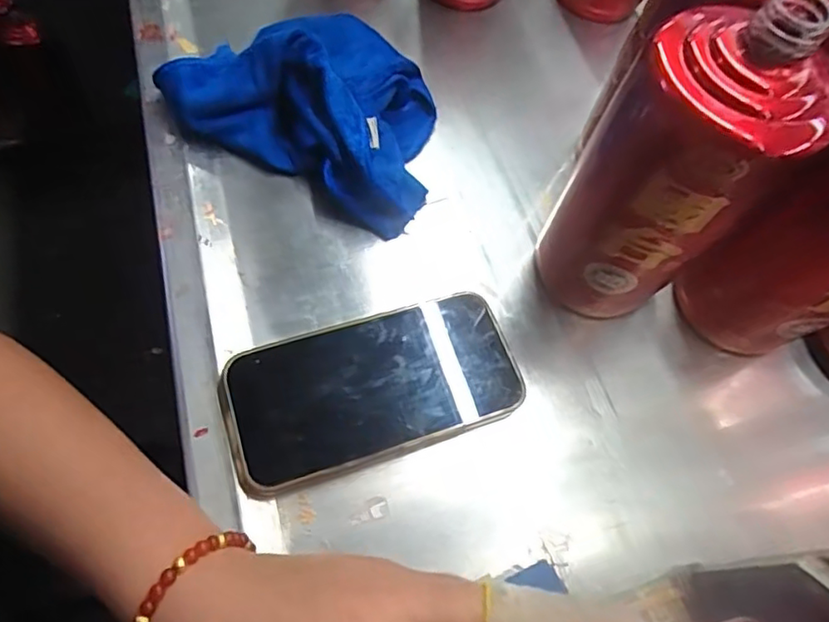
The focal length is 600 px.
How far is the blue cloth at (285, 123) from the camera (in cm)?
41.7
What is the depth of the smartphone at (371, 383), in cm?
33.5
